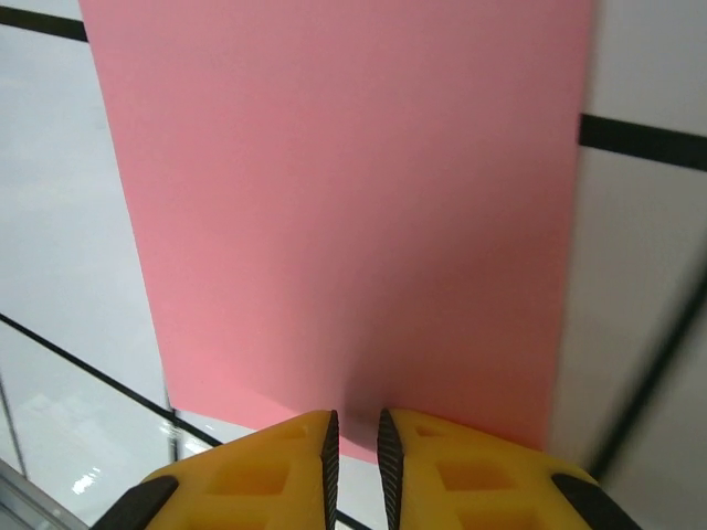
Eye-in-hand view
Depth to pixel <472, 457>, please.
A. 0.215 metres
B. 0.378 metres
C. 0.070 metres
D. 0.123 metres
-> C
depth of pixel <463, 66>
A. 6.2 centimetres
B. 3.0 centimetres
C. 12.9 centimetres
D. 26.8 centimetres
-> A
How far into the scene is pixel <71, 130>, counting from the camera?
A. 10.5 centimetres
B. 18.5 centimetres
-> A
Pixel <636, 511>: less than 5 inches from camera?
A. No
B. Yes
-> B
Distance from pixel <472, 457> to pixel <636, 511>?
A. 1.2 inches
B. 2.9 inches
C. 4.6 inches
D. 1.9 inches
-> A
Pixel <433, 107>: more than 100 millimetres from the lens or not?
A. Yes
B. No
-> B
